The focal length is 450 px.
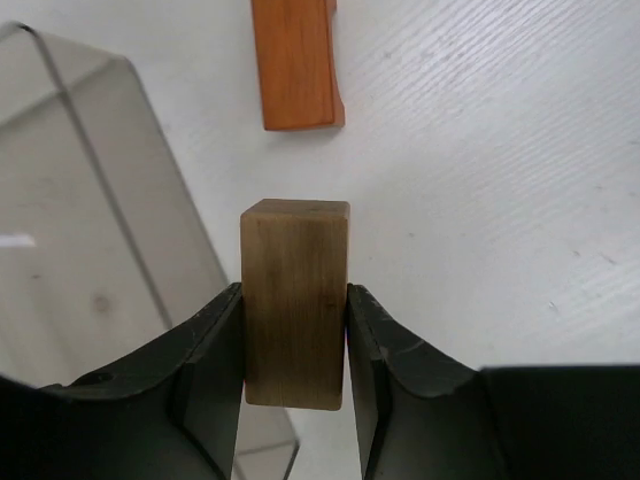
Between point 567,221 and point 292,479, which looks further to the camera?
point 292,479

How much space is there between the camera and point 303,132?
20.8 centimetres

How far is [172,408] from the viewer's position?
0.070 meters

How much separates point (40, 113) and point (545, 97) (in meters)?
0.244

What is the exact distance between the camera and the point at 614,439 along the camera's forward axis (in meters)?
0.031

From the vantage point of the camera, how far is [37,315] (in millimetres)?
261

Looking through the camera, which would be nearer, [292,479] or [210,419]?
[210,419]

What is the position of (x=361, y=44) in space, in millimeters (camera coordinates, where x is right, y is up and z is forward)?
(18, 85, 195)

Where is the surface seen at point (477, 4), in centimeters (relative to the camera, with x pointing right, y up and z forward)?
(6.4, 9.6, 18.3)

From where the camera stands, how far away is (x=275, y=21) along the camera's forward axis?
172 millimetres

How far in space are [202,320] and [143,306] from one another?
15.5cm

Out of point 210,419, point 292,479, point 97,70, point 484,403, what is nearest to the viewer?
point 484,403

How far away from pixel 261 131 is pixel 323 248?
0.107m

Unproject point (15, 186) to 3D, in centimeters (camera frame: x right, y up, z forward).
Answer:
(-16.9, 3.0, 24.5)

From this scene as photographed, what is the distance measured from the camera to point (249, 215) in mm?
124

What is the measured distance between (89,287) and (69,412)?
0.231m

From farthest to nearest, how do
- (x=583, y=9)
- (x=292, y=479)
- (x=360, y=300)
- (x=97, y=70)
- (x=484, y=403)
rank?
(x=292, y=479) > (x=97, y=70) > (x=583, y=9) > (x=360, y=300) > (x=484, y=403)

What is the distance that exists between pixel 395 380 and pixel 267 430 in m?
0.200

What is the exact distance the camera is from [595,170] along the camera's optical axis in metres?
0.187

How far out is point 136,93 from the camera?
8.57 inches

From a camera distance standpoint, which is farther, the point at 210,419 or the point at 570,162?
the point at 570,162

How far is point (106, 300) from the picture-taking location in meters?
0.249

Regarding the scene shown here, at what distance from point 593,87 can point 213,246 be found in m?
0.183
